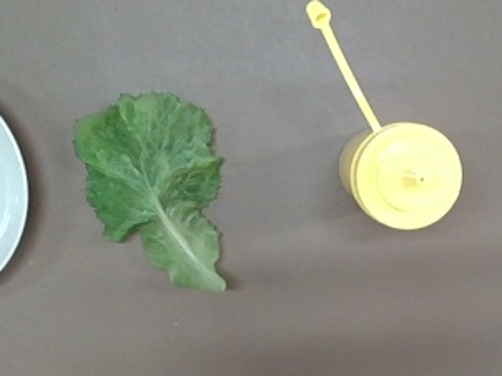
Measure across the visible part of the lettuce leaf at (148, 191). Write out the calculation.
Physical size ≈ 13.5 cm
Endpoints: (146, 93), (150, 260)
Size in pixels = √((150 − 146)² + (260 − 93)²) = 167 px
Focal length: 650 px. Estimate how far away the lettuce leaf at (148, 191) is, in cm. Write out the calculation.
Depth = focal length × physical size ÷ size in pixels = 650 × 13.5 ÷ 167 = 52.5 cm
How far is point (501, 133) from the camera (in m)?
0.524
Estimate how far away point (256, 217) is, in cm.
54.4
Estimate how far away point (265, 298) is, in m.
0.556
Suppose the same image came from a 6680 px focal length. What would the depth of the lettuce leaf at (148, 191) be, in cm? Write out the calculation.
Depth = focal length × physical size ÷ size in pixels = 6680 × 13.5 ÷ 167 = 540.0 cm
